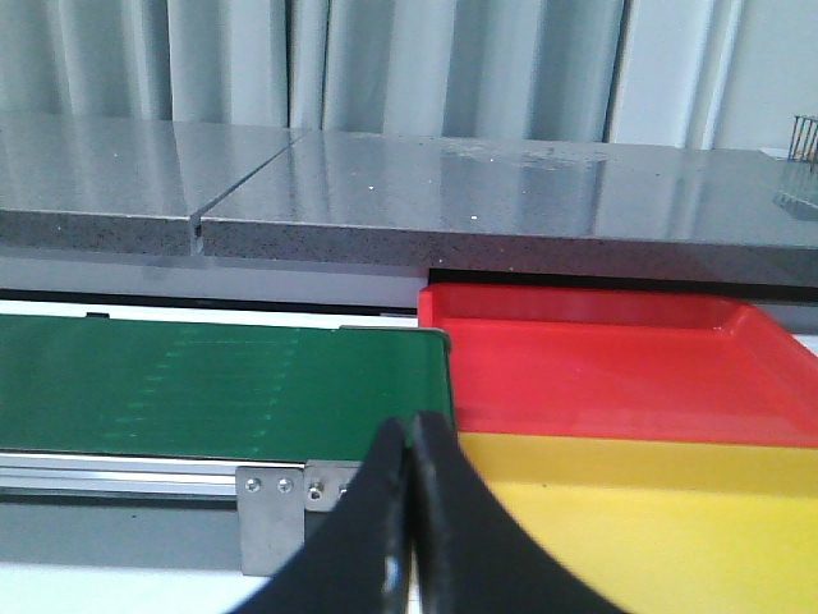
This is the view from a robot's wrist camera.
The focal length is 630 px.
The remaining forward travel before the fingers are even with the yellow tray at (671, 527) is 20.0 centimetres.
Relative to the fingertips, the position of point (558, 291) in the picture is higher.
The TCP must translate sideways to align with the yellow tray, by 15.0 centimetres right.
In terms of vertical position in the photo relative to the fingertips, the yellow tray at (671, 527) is further down.
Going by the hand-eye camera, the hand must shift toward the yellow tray down.
